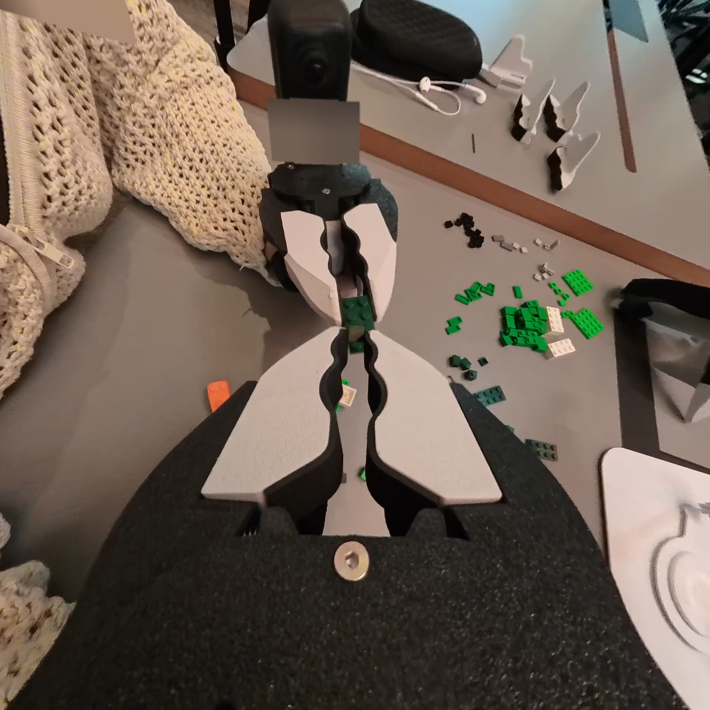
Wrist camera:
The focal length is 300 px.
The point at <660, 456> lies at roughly 322 mm from the camera.
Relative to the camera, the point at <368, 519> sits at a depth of 244 mm.
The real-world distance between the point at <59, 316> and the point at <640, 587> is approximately 556 mm.
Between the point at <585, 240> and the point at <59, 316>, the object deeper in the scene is the point at <585, 240>.
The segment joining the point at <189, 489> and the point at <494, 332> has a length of 339 mm.
